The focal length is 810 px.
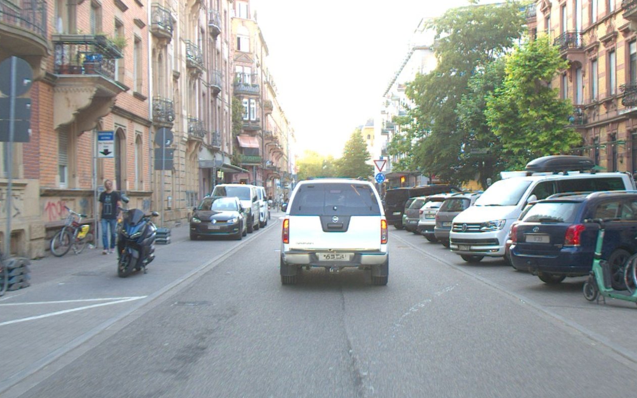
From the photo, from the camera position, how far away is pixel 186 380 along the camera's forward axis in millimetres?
6816

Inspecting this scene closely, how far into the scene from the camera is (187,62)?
133 ft

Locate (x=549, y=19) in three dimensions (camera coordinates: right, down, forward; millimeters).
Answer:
(13476, -10011, 47023)

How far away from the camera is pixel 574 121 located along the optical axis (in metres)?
40.3

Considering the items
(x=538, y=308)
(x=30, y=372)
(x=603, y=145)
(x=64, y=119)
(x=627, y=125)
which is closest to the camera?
(x=30, y=372)

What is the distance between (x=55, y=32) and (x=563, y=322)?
1509 cm

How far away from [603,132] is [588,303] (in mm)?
28545

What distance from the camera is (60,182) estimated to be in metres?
20.6

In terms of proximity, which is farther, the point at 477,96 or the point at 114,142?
the point at 477,96

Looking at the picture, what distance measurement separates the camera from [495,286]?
14173 mm

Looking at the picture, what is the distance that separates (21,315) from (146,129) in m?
21.9

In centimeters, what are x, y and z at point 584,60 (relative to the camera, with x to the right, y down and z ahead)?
(1329, -660, 4021)

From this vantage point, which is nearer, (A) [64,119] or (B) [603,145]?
(A) [64,119]

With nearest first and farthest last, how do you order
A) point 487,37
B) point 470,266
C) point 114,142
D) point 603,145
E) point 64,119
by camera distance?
point 470,266 < point 64,119 < point 114,142 < point 603,145 < point 487,37

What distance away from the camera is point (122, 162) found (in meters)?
28.3

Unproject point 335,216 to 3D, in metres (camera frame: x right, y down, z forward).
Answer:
(0.27, 0.26, 12.88)

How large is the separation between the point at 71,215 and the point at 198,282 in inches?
337

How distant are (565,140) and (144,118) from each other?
715 inches

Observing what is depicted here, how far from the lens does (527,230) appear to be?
13.4 meters

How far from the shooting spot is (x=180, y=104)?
3886cm

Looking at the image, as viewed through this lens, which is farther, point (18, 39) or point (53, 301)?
point (18, 39)

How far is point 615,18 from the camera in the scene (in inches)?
1417

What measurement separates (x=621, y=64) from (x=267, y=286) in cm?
2668
